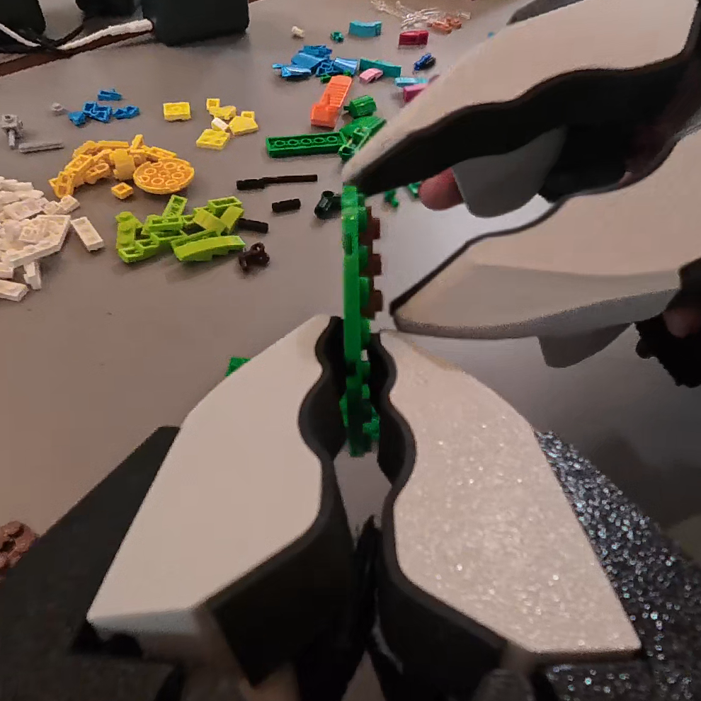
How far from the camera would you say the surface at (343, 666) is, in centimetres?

About 15.7 cm from the camera.

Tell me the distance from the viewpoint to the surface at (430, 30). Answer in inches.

Somewhere near 19.8 in.

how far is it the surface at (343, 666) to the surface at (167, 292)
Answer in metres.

Roughly 0.177 m in a straight line.

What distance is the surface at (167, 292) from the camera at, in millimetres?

Roughly 263 mm.

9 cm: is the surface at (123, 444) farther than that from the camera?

yes

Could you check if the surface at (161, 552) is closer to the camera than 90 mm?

yes

